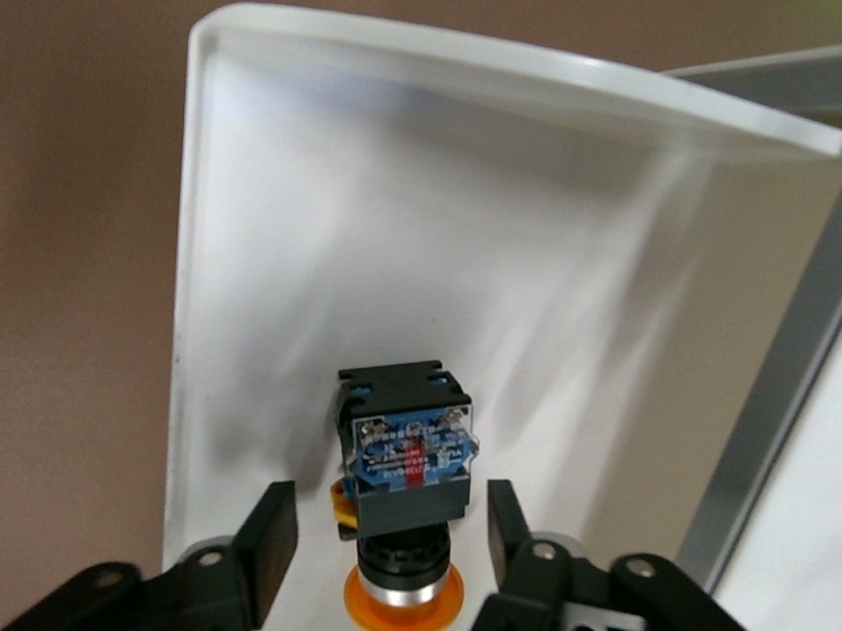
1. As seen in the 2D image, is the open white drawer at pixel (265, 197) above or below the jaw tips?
above
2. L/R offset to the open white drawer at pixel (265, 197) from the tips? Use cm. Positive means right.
-3.3
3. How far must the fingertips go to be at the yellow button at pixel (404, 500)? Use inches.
0.5
